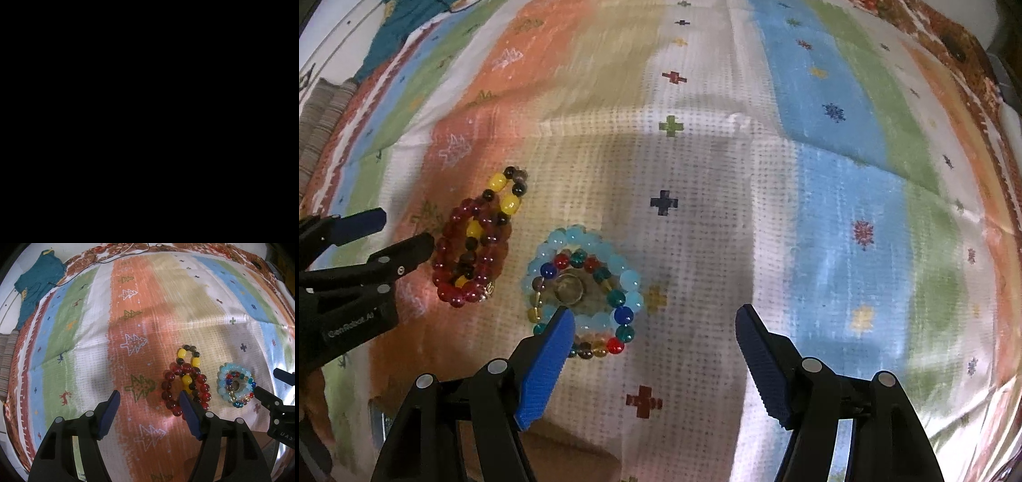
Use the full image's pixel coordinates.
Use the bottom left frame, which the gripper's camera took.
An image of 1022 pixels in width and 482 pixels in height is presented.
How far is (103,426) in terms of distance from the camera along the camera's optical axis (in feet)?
0.226

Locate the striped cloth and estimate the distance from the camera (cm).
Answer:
[103,320], 19.2 cm

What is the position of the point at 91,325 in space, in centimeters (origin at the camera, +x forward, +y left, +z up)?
(18.9, 11.0, 7.4)

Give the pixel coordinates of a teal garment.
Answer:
(37, 283)

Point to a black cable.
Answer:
(101, 262)

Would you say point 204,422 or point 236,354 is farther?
point 236,354

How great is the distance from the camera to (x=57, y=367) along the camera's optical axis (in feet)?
0.553

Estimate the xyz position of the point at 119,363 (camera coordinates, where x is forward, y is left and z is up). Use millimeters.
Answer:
(163, 44, 2)

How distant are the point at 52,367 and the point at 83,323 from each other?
115 millimetres

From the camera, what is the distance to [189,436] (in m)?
0.126

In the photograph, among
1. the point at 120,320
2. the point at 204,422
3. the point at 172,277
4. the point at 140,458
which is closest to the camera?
the point at 204,422

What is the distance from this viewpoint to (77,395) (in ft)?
0.495

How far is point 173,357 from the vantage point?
162 millimetres

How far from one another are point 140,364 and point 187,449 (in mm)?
143

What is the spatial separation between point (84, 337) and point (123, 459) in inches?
8.29

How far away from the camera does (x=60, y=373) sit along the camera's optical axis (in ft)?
0.540

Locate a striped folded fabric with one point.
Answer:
[7, 360]

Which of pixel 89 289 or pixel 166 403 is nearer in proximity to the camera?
pixel 166 403

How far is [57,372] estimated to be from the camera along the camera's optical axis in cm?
16.6

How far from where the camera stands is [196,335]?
0.168m

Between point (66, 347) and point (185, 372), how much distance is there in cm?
22.1
